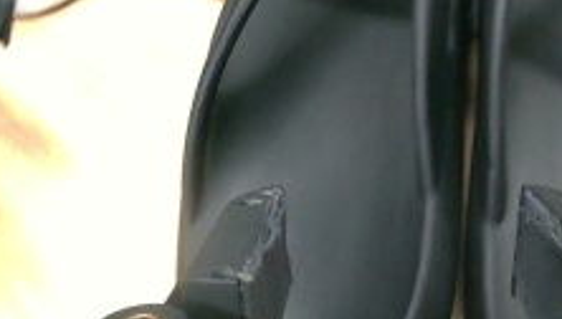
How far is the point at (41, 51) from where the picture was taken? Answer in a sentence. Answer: The camera is separated from the point at (41, 51) by 0.344 m.
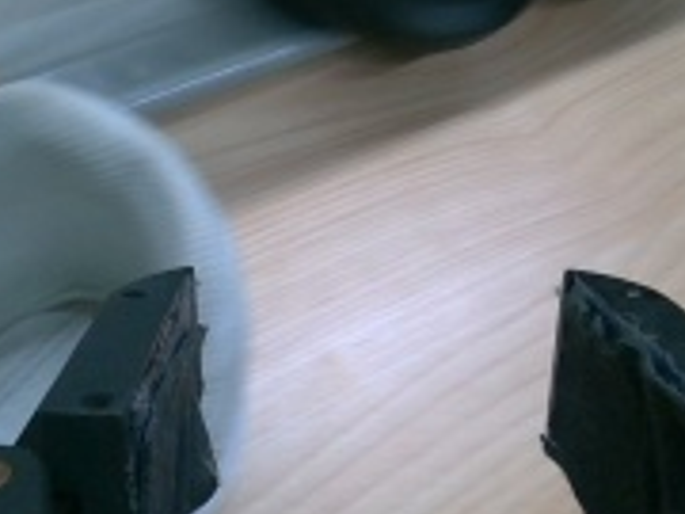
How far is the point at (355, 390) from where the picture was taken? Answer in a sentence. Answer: The camera is separated from the point at (355, 390) by 0.224 m.
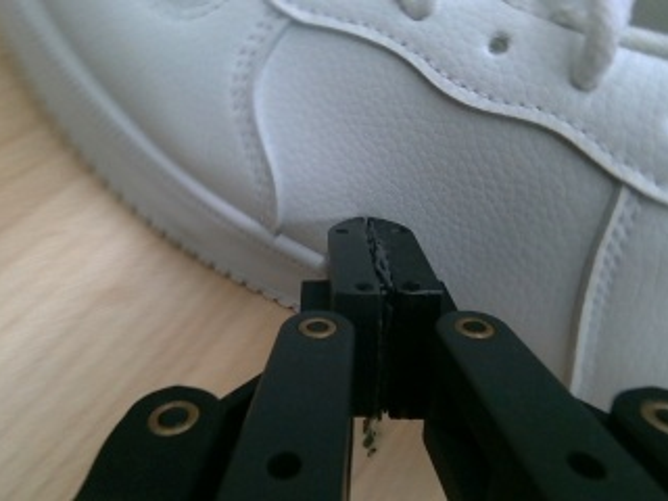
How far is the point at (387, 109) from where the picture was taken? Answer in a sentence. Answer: The camera is separated from the point at (387, 109) by 0.094 m.
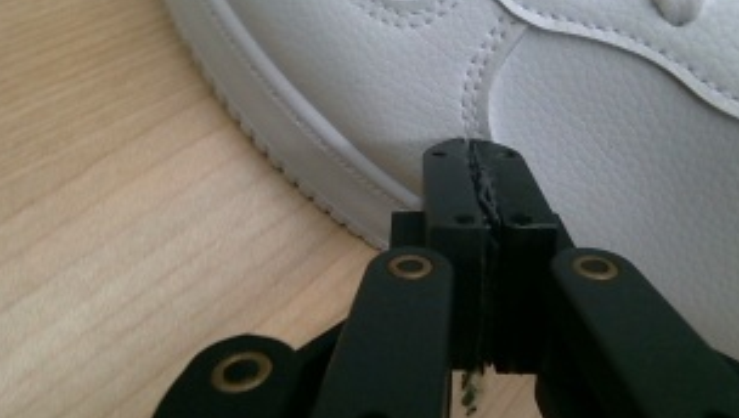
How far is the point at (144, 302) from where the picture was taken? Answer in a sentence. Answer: The camera is separated from the point at (144, 302) by 0.123 m.
